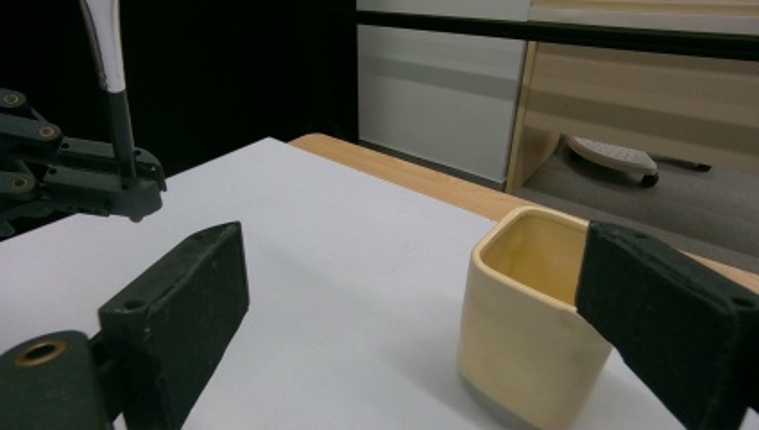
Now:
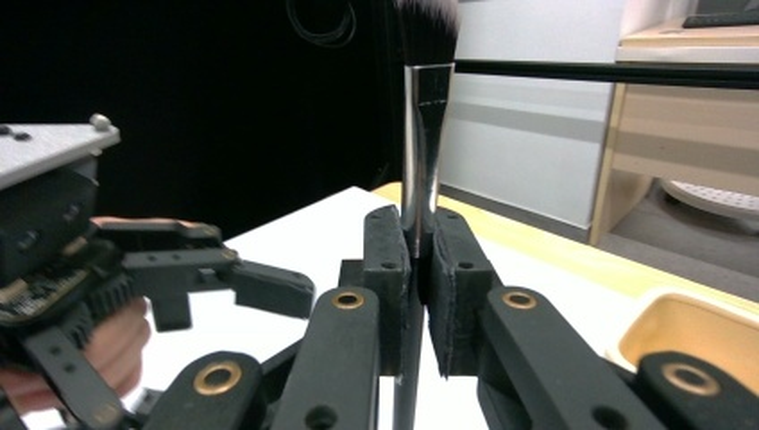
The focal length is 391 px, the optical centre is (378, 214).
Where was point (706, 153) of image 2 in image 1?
[601, 110]
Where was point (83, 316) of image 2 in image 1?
out of view
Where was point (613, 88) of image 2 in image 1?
[525, 47]
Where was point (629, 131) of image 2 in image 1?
[538, 90]
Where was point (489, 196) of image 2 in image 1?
[414, 153]
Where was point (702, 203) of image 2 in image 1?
[599, 158]
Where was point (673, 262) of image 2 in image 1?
[574, 211]
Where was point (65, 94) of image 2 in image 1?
out of view
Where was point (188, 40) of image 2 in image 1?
out of view
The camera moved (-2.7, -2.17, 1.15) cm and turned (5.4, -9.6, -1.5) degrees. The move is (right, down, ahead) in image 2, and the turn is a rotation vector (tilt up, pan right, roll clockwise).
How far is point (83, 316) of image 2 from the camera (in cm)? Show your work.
Same point in image 1: out of view, so can't triangulate
Depth ≈ 15.5 cm
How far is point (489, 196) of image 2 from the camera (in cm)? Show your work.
Same point in image 1: (414, 153)
Lens distortion: small
Without the rotation = (414, 153) rotated by (-5.4, 9.6, 1.5) degrees = (482, 191)
Shift in x = 482 - 489 = -7 px, too small to triangulate
Depth ≈ 175.8 cm
